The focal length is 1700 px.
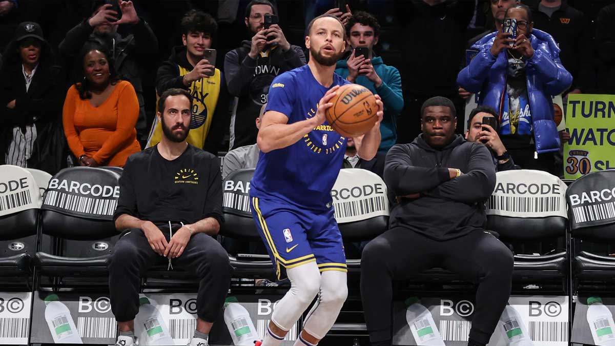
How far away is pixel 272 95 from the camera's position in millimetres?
10398

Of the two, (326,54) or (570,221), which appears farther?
(570,221)

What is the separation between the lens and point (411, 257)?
1212cm

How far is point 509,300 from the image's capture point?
12.6 metres

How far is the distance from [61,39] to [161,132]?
140 inches

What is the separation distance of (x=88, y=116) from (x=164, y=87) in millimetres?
776

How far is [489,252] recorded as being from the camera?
39.0 ft

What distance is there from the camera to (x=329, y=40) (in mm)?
10344

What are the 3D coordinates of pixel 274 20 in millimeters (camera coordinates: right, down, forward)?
(-301, -1387, 15516)

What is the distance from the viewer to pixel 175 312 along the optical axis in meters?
12.6

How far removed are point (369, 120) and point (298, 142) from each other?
73cm

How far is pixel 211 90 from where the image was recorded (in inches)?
653

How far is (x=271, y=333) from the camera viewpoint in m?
10.5

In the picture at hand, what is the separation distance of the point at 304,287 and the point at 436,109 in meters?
3.42

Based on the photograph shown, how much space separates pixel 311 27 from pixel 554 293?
3.19 metres

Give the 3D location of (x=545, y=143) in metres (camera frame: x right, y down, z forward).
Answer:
(2.10, -0.26, 15.00)

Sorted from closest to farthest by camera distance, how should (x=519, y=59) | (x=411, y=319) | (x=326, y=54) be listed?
1. (x=326, y=54)
2. (x=411, y=319)
3. (x=519, y=59)

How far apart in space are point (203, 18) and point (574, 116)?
3722 mm

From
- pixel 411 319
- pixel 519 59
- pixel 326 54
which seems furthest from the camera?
pixel 519 59

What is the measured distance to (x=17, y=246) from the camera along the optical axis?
14141 mm

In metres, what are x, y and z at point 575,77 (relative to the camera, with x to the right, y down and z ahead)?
(2.85, -1.02, 18.11)

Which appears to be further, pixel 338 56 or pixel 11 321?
pixel 11 321
